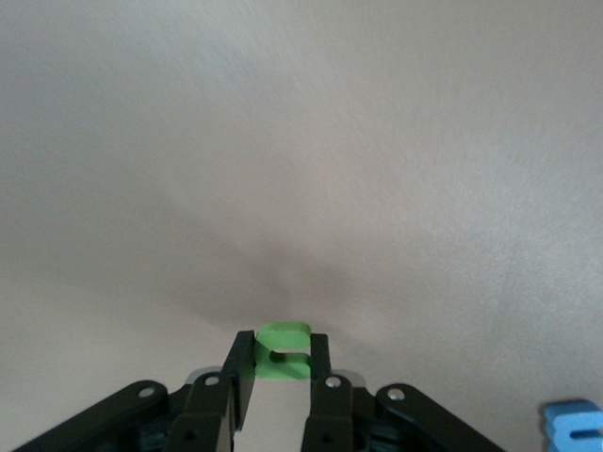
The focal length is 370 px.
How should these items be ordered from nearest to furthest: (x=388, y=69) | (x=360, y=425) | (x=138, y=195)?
(x=360, y=425) < (x=388, y=69) < (x=138, y=195)

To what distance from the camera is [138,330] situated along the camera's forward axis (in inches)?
7.63

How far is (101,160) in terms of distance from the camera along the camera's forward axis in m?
0.178

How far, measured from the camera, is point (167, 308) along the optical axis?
0.623 ft

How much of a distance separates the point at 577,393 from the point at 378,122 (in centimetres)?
16.5

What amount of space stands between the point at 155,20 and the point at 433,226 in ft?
0.517

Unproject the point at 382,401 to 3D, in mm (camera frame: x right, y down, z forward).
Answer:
(23, 51, 108)

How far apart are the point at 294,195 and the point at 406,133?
0.190ft

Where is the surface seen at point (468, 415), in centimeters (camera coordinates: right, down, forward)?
(8.5, 9.6, 18.7)

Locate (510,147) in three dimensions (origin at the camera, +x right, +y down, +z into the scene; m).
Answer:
(0.091, -0.037, 0.160)

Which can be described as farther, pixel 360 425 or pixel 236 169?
pixel 236 169

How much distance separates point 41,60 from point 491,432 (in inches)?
11.36

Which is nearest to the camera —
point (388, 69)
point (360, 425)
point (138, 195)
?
point (360, 425)

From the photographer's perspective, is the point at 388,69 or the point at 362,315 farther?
the point at 362,315

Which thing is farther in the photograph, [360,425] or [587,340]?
[587,340]

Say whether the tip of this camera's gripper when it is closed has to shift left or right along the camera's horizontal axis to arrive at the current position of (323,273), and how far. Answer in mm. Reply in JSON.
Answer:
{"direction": "right", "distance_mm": 20}

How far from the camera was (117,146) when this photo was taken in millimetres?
176

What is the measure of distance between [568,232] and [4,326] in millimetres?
294

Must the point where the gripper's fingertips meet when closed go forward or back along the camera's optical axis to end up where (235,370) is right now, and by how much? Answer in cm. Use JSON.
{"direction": "back", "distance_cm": 3.6}

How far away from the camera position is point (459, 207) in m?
0.167

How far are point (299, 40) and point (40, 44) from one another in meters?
0.122

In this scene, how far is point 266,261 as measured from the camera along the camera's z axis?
0.180m

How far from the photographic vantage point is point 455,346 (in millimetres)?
180

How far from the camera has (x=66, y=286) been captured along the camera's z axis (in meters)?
0.193

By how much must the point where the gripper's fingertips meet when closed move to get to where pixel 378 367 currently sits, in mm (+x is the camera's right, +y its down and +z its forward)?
(48, 8, 22)

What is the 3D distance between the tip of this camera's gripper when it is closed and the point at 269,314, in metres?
0.030

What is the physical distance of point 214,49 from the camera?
0.536ft
